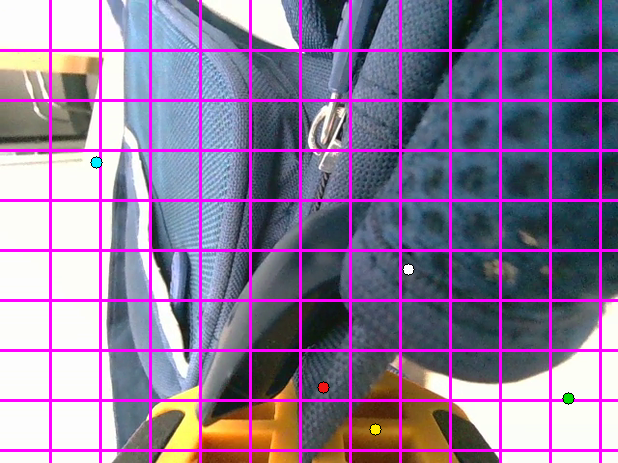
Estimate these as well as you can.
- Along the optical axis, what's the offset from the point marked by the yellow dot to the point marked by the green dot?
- The depth of the point marked by the green dot exceeds that of the point marked by the yellow dot by 7.4 cm.
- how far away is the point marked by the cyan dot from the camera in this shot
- The depth at the point marked by the cyan dot is 64.2 cm.
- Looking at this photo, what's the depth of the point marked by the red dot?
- From the viewpoint of this photo, the point marked by the red dot is 5.7 cm away.
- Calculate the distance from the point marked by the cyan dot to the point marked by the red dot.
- A straight line from the point marked by the cyan dot to the point marked by the red dot would be 70.1 cm long.
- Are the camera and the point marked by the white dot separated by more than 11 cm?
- No.
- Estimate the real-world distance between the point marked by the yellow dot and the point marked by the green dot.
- From the point marked by the yellow dot to the point marked by the green dot it is 11.4 cm.
